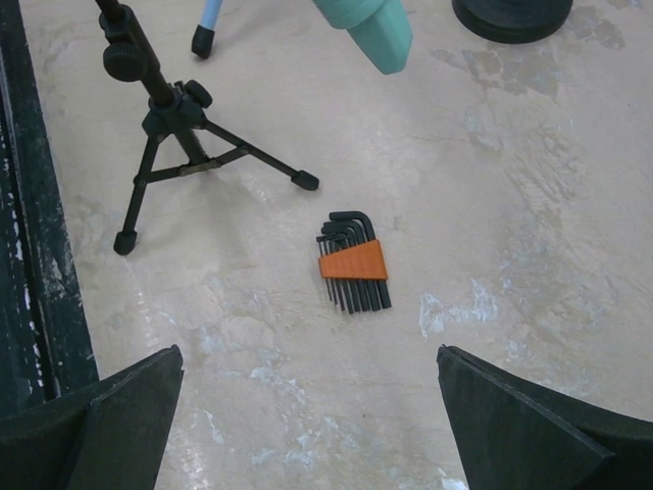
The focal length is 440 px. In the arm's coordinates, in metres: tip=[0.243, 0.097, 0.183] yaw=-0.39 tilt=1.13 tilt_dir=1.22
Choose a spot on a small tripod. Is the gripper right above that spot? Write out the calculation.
Small tripod: pixel (171, 123)
Where the gripper would land: (332, 397)
Error right in the image ≈ -0.102 m
Error up in the image ≈ 0.174 m
Image right, in the arm's axes = (cos(yaw), sin(yaw)) = (cos(-0.39), sin(-0.39)) = (0.925, -0.380)
Image up, in the arm's axes = (-sin(yaw), cos(yaw)) = (0.380, 0.925)
Move = error right × image right + error up × image up = -0.102 × (0.925, -0.380) + 0.174 × (0.380, 0.925) = (-0.028, 0.200) m
New position = tip + move = (0.243, 0.097) + (-0.028, 0.200) = (0.215, 0.297) m
Distance to move = √((-0.028)² + 0.200²) = 0.202 m
Lined up (within 0.02 m)? 0.202 ≥ 0.02, so no
